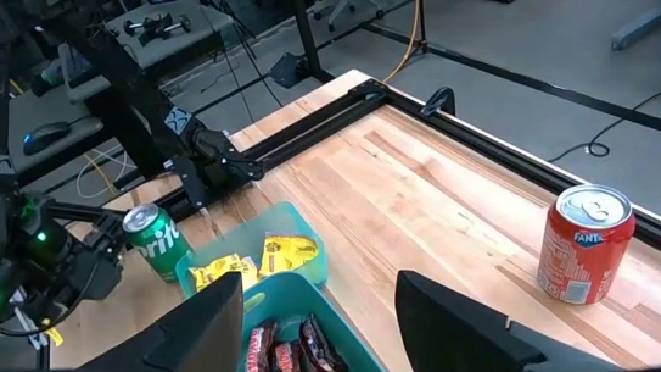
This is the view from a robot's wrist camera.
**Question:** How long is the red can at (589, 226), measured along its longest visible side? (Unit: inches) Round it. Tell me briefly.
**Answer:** The estimated length of the red can at (589, 226) is 5 inches.

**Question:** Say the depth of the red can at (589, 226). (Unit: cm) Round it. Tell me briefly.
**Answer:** The distance between the lens and the red can at (589, 226) is 34 centimetres.

